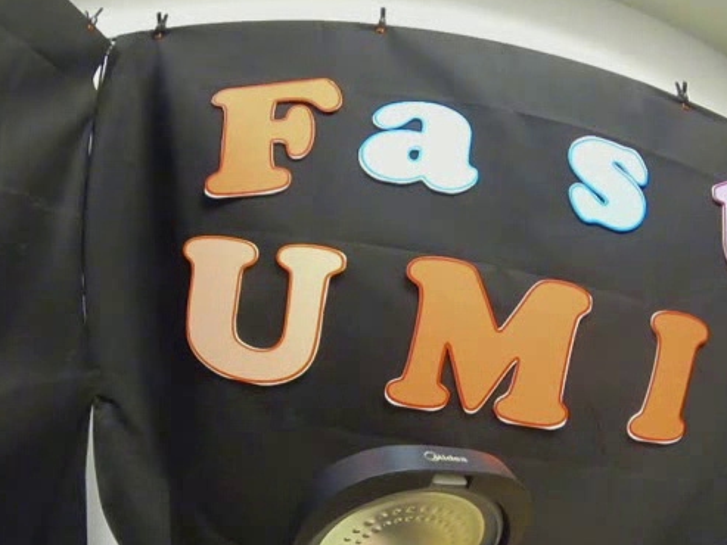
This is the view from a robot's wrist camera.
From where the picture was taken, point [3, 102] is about 64.3 centimeters away.
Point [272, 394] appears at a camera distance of 87.9 centimeters.
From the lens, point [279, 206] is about 92.5 centimeters away.
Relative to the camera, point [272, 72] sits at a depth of 98.4 centimeters.
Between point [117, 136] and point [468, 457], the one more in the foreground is point [468, 457].
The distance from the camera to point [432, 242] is 90.1 centimeters.
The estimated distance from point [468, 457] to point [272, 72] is 97.6 centimeters.
